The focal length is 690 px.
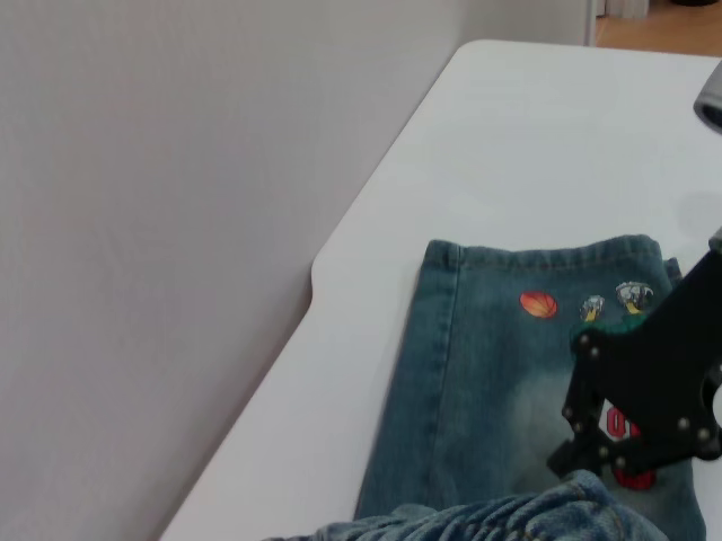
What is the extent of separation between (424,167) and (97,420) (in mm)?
390

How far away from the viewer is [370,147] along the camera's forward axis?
655 mm

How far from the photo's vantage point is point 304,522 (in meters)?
0.444

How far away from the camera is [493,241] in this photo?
0.584 m

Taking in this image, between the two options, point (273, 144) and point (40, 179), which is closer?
point (40, 179)

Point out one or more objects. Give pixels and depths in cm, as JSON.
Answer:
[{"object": "leg hems", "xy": [542, 257], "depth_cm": 55.9}]

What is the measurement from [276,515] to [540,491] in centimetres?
16.9

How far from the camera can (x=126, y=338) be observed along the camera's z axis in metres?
0.420

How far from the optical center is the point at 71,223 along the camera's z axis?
0.365 m

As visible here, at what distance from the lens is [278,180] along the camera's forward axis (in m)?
0.527

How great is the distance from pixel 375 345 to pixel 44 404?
0.241 m

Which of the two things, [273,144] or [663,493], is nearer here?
[663,493]

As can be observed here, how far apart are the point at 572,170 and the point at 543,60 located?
193 mm

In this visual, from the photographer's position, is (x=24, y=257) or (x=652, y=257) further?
(x=652, y=257)

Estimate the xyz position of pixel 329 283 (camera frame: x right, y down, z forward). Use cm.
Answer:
(-2.0, 0.8, 58.6)

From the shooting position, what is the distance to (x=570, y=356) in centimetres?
48.8

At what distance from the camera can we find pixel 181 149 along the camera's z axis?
1.389 feet

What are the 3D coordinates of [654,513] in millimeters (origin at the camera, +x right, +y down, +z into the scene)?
(171, 136, 395)
